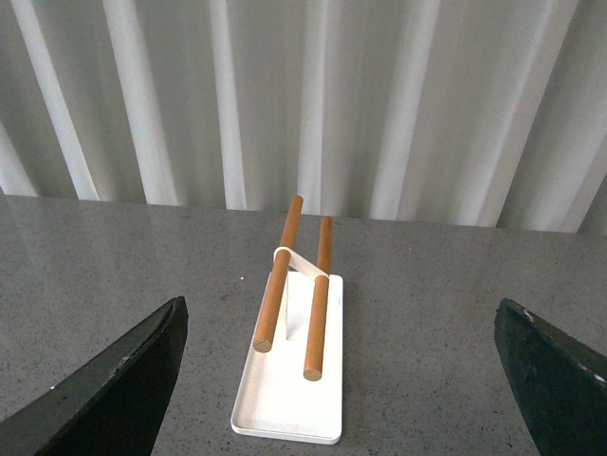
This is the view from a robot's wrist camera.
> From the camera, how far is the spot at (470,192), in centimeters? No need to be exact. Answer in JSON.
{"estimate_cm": 69}
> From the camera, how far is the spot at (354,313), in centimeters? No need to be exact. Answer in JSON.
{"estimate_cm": 50}
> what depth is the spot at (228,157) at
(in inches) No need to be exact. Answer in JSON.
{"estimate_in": 26}
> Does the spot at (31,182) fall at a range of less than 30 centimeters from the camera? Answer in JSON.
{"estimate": false}
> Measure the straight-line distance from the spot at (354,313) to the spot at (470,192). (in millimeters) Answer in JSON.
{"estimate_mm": 355}
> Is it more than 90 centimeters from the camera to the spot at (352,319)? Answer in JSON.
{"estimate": false}
